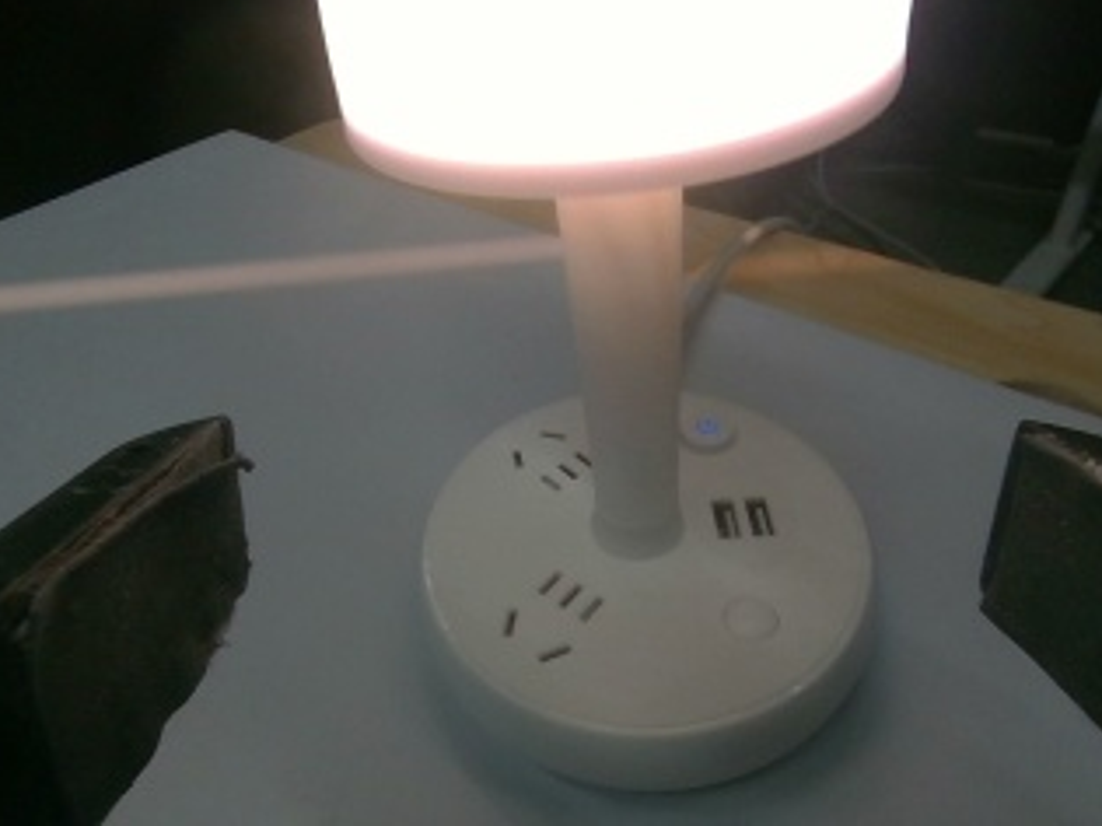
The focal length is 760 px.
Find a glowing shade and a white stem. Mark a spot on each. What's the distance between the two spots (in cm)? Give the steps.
Glowing shade: pixel (526, 89), depth ≈ 9.7 cm
White stem: pixel (620, 229), depth ≈ 13.4 cm
Offset across the image ≈ 1.9 cm
Depth offset = 13.4 - 9.7 = 3.7 cm
Total distance = √(offset across the image² + depth offset²) = √(1.9² + 3.7²) = 4.2 cm
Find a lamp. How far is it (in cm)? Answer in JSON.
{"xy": [645, 544], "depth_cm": 18.8}
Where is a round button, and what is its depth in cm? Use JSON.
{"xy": [753, 621], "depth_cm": 17.4}
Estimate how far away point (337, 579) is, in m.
0.233
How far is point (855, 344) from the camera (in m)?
0.297
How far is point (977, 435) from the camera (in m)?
0.253
